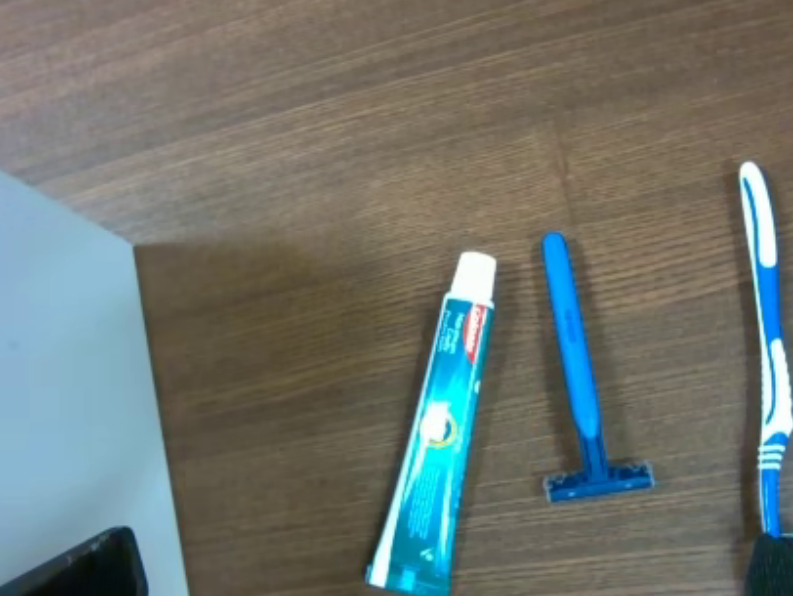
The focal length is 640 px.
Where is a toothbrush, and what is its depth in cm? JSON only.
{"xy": [754, 198], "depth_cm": 26.7}
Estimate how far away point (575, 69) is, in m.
0.308
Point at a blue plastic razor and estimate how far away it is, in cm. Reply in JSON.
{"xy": [604, 479], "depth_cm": 24.7}
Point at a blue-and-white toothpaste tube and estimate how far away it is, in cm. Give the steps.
Position in the image: (413, 559)
Opposite edges: (406, 592), (493, 259)
Span in the image = sqrt((493 - 406)**2 + (592 - 259)**2) = 344 px
Real span ~ 14.2 cm
Distance = focal length * real span / span in the image = 640 * 14.2 / 344 = 26.4 cm
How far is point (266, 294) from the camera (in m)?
0.307
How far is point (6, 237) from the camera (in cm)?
24.1
